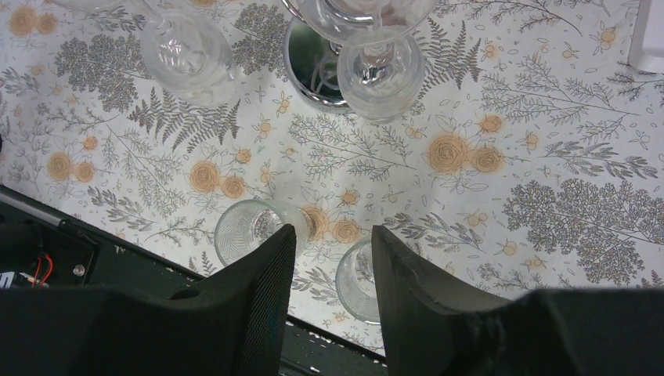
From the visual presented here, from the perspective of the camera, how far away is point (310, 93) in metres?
0.390

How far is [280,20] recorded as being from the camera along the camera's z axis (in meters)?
0.412

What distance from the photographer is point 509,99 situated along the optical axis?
364 millimetres

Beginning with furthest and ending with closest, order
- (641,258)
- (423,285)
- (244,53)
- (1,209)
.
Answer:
(1,209) → (244,53) → (641,258) → (423,285)

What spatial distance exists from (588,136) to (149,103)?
51.7 centimetres

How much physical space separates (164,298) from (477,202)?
0.392m

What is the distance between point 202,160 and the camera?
1.379ft

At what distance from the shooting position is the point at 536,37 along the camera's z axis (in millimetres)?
363

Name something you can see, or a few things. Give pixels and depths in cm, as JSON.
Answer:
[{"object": "rack", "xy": [309, 59], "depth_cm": 39.0}]

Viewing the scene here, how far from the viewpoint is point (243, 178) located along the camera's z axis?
0.410 meters

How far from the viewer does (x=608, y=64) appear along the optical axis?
350 millimetres

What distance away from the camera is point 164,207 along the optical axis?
426 millimetres

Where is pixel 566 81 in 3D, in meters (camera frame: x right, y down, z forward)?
(0.246, -0.117, 0.356)

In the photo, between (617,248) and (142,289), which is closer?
(617,248)

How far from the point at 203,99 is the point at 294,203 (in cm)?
16.3

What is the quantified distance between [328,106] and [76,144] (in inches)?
13.75

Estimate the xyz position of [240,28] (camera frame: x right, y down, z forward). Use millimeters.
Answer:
(-118, -204, 420)

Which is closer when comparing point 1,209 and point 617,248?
point 617,248
